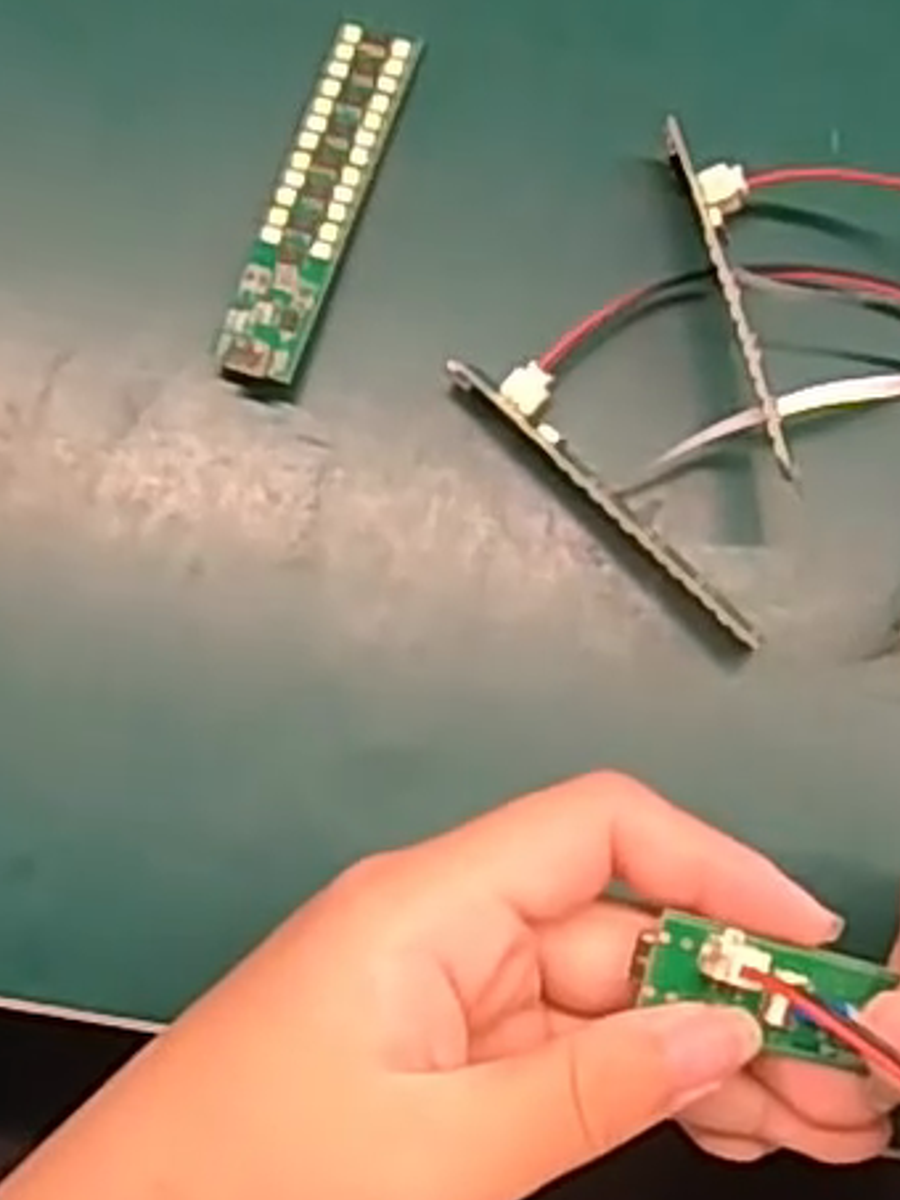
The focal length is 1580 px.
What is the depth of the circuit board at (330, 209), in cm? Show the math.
Edge pixels: (383, 33), (244, 388)
Physical size ≈ 8.0 cm
Size in the image = √((383 - 244)² + (388 - 33)²) = 381 px
Depth = focal length · physical size / size in the image = 1580 · 8.0 / 381 = 33.2 cm
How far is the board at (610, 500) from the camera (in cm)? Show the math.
Edge pixels: (452, 362), (759, 643)
Physical size ≈ 8.6 cm
Size in the image = √((759 - 452)² + (643 - 362)²) = 416 px
Depth = focal length · physical size / size in the image = 1580 · 8.6 / 416 = 32.7 cm
